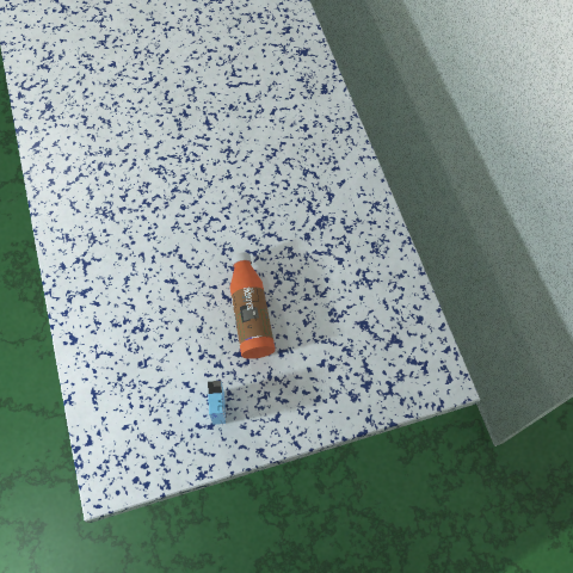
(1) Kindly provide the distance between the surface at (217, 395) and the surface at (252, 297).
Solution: around 161 mm
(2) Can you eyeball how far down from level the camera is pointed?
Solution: around 66 degrees
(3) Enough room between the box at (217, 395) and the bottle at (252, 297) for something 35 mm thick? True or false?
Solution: true
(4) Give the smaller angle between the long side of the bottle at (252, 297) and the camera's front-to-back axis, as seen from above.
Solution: around 13 degrees
